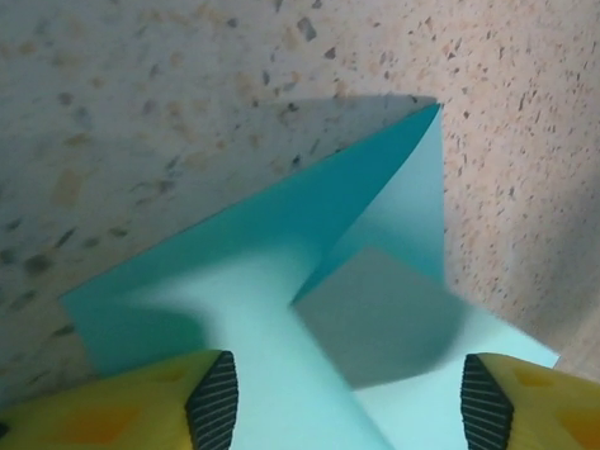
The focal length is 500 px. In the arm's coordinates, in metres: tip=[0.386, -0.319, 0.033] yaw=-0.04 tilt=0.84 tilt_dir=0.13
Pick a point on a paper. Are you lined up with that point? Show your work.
Paper: pixel (220, 285)
Spot straight below the gripper: (279, 330)
Gap right in the picture ≈ -0.014 m
Gap up in the picture ≈ 0.016 m
Picture right, in the arm's axes = (cos(yaw), sin(yaw)) = (cos(-0.04), sin(-0.04)) = (0.999, -0.040)
Picture up, in the arm's axes = (-sin(yaw), cos(yaw)) = (0.040, 0.999)
Move = gap right × picture right + gap up × picture up = -0.014 × (0.999, -0.040) + 0.016 × (0.040, 0.999) = (-0.013, 0.017) m
New position = tip + move = (0.386, -0.319) + (-0.013, 0.017) = (0.373, -0.302) m
Length of the move = √((-0.013)² + 0.017²) = 0.021 m
Lined up (within 0.02 m)? 0.021 ≥ 0.02, so no
